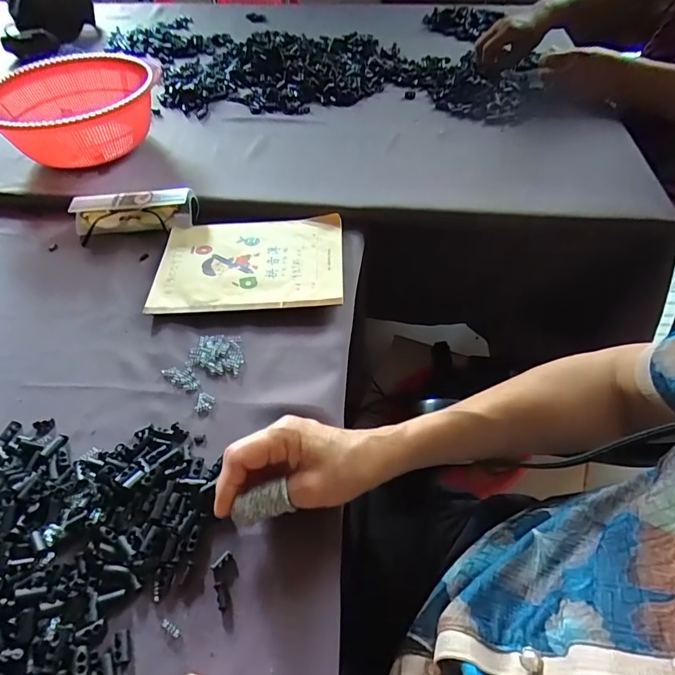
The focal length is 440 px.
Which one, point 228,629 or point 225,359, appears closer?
point 228,629

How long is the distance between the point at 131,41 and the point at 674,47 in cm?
110.7

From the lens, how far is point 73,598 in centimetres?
30.0

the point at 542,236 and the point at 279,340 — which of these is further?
the point at 542,236

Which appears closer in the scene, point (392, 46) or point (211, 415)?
point (211, 415)

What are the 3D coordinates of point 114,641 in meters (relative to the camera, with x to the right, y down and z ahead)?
(-0.144, 0.196, 0.287)

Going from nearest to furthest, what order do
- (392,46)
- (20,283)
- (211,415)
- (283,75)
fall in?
(211,415) → (20,283) → (283,75) → (392,46)

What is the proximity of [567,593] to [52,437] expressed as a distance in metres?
0.40

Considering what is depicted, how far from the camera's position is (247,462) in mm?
301

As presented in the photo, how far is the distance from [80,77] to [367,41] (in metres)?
0.56

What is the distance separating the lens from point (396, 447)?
31.9cm

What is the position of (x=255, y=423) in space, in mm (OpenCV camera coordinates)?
(-72, 76, 390)

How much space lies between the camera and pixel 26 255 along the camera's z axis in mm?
550

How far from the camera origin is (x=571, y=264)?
0.61 metres

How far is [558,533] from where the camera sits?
292mm

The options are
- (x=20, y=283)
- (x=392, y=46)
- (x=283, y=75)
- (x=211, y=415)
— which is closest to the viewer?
(x=211, y=415)

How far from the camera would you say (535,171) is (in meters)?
0.73

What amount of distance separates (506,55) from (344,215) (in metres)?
0.55

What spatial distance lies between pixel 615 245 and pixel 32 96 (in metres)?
0.88

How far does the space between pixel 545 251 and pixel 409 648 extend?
484 mm

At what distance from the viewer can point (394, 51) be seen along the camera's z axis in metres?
0.90

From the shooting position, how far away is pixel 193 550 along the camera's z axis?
32.1 centimetres

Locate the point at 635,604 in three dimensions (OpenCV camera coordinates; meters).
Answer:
(0.142, 0.127, 0.212)
